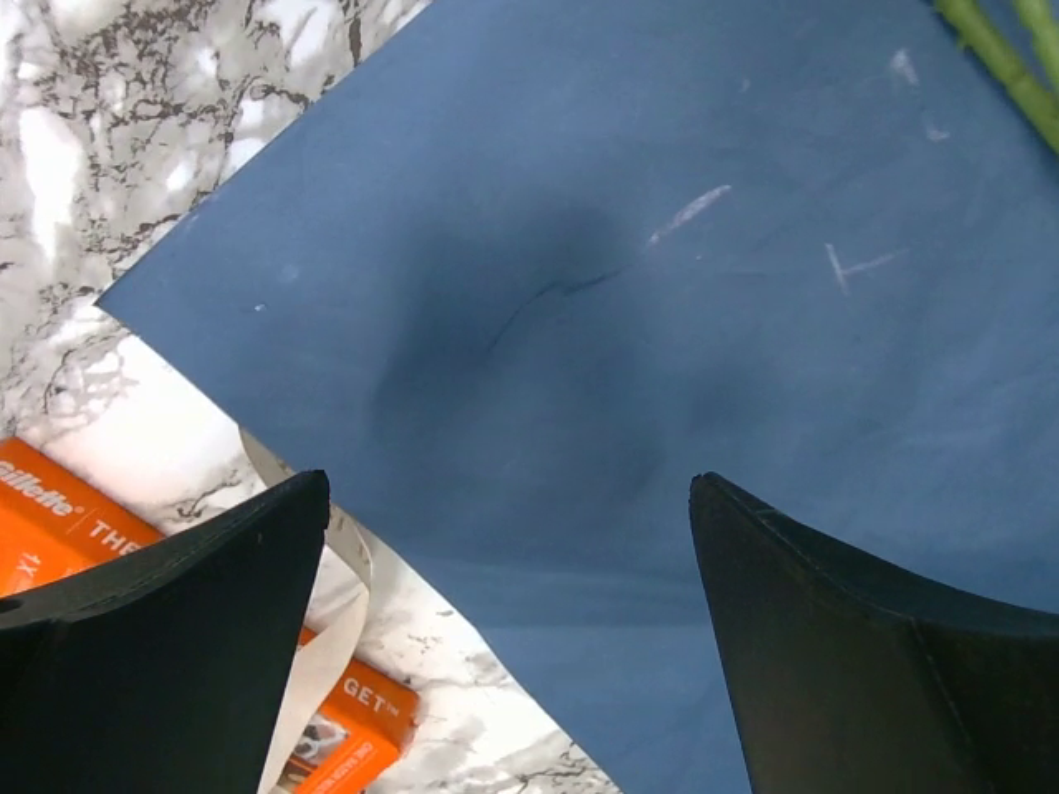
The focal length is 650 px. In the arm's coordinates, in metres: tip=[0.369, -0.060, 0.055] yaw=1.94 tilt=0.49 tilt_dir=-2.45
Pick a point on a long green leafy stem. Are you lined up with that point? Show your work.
Long green leafy stem: pixel (1005, 58)
Where the gripper would land: (534, 417)
Offset right in the image ≈ 0.099 m
Offset up in the image ≈ 0.089 m
Image right, in the arm's axes = (cos(yaw), sin(yaw)) = (cos(1.94), sin(1.94)) = (-0.361, 0.933)
Image up, in the arm's axes = (-sin(yaw), cos(yaw)) = (-0.933, -0.361)
Move = offset right × image right + offset up × image up = 0.099 × (-0.361, 0.933) + 0.089 × (-0.933, -0.361) = (-0.119, 0.060) m
Target = tip + move = (0.369, -0.060) + (-0.119, 0.060) = (0.250, 0.000) m
Distance to move = √((-0.119)² + 0.060²) = 0.133 m
Lined up (within 0.02 m)? 0.133 ≥ 0.02, so no
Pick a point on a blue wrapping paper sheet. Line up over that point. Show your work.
Blue wrapping paper sheet: pixel (586, 255)
Where the gripper would land: (534, 417)
Offset right in the image ≈ 0.014 m
Offset up in the image ≈ 0.046 m
Image right, in the arm's axes = (cos(yaw), sin(yaw)) = (cos(1.94), sin(1.94)) = (-0.361, 0.933)
Image up, in the arm's axes = (-sin(yaw), cos(yaw)) = (-0.933, -0.361)
Move = offset right × image right + offset up × image up = 0.014 × (-0.361, 0.933) + 0.046 × (-0.933, -0.361) = (-0.048, -0.004) m
Target = tip + move = (0.369, -0.060) + (-0.048, -0.004) = (0.321, -0.064) m
Distance to move = √((-0.048)² + (-0.004)²) = 0.048 m
Lined up already (within 0.02 m)? 0.048 ≥ 0.02, so no
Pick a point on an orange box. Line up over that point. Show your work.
Orange box: pixel (60, 528)
Where the gripper would land: (534, 417)
Offset right in the image ≈ -0.154 m
Offset up in the image ≈ -0.043 m
Image right, in the arm's axes = (cos(yaw), sin(yaw)) = (cos(1.94), sin(1.94)) = (-0.361, 0.933)
Image up, in the arm's axes = (-sin(yaw), cos(yaw)) = (-0.933, -0.361)
Move = offset right × image right + offset up × image up = -0.154 × (-0.361, 0.933) + (-0.043) × (-0.933, -0.361) = (0.096, -0.128) m
Target = tip + move = (0.369, -0.060) + (0.096, -0.128) = (0.465, -0.188) m
Distance to move = √(0.096² + (-0.128)²) = 0.160 m
Lined up already (within 0.02 m)? 0.160 ≥ 0.02, so no
